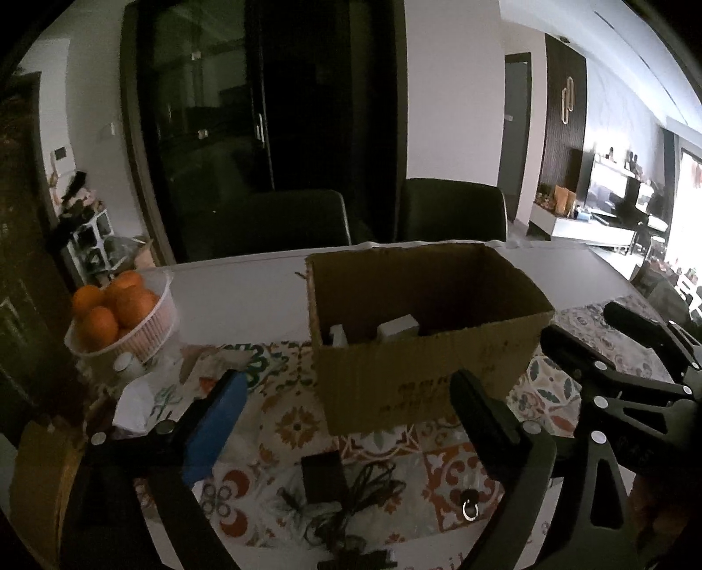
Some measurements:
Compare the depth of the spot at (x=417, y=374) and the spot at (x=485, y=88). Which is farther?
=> Probably the spot at (x=485, y=88).
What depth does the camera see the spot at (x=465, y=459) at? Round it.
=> Its depth is about 9 inches.
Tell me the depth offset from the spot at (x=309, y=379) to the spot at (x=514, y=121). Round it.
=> Close to 70 inches.
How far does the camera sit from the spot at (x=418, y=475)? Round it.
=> About 9 inches from the camera.
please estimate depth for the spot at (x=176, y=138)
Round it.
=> I'd estimate 43 inches.
